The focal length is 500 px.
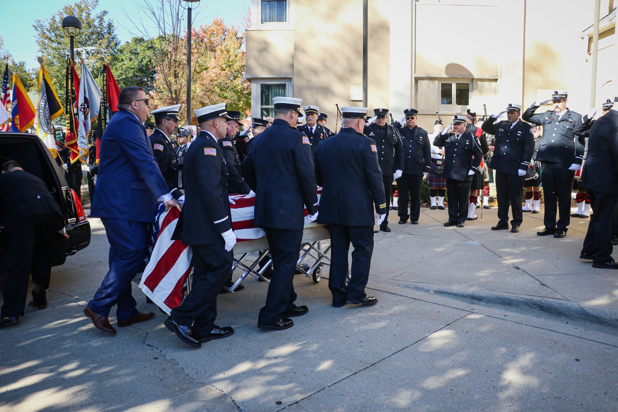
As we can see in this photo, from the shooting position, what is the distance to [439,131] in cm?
1101

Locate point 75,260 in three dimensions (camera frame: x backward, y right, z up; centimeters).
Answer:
(-723, -335, -79)

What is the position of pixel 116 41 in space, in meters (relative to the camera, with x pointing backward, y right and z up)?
(-37.94, -14.46, 12.39)

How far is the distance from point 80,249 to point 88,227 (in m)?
0.29

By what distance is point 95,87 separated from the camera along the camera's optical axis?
9.25 meters

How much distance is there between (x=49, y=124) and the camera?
975 cm

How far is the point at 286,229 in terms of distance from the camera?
14.3ft

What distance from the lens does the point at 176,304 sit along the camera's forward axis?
4359 millimetres

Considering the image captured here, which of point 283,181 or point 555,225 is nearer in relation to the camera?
point 283,181

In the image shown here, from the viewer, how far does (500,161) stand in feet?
28.0

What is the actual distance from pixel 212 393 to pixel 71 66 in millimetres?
8479

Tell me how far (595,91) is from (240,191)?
442 inches

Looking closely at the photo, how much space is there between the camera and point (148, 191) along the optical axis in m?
4.50

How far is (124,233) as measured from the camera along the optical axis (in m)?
4.36

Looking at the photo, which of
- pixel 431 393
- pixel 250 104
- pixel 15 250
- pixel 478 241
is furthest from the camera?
pixel 250 104

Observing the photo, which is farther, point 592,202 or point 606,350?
point 592,202

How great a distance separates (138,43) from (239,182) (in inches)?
1095

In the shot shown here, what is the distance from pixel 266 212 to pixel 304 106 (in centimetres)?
1136

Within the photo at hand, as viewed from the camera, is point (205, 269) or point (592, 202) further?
point (592, 202)

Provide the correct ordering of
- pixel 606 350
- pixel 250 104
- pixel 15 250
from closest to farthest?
pixel 606 350 → pixel 15 250 → pixel 250 104

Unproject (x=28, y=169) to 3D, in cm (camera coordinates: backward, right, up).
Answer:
(-595, -331, 43)

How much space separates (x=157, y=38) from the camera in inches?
671

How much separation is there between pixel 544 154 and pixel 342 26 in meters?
8.36
